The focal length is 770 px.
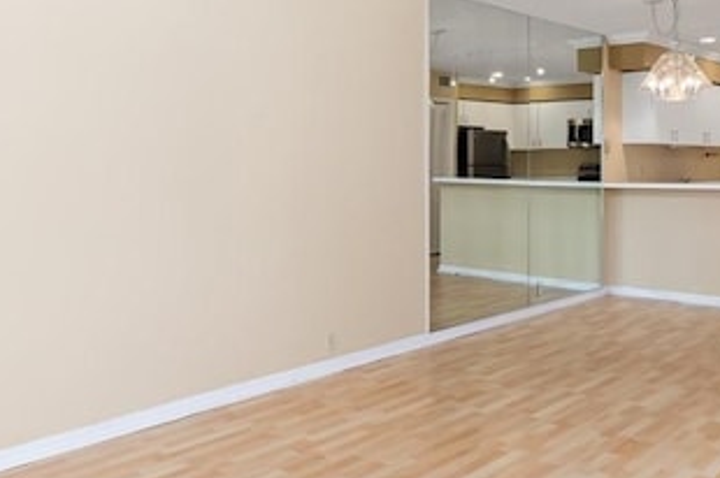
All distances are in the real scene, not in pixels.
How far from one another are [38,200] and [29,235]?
0.51 feet

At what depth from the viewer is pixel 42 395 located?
3835 millimetres

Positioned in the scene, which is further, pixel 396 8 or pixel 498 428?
pixel 396 8

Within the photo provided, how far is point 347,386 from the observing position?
185 inches

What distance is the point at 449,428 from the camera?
3922 millimetres

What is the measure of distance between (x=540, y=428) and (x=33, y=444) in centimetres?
228

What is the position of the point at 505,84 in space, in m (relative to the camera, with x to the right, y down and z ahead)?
(1.17, -1.25, 6.08)

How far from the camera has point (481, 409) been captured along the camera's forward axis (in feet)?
13.7

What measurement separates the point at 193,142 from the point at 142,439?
4.78ft

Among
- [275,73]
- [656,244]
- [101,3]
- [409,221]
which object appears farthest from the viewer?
[656,244]

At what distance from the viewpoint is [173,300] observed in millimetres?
4232

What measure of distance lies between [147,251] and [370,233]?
1.52 m

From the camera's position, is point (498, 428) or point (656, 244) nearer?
point (498, 428)

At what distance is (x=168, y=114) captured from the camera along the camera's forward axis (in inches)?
162

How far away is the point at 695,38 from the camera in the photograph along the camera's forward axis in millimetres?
7257

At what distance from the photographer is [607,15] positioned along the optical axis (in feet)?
20.5

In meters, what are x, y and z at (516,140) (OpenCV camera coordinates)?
(1.30, -0.81, 6.23)

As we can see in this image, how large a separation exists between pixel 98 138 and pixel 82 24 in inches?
21.0

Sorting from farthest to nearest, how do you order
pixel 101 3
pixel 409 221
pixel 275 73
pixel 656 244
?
pixel 656 244, pixel 409 221, pixel 275 73, pixel 101 3

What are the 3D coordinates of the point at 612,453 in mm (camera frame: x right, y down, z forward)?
(1134, 959, 3466)

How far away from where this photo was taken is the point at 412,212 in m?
5.41

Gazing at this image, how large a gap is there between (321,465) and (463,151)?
9.57 feet

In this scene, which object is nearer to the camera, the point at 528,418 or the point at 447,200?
the point at 528,418
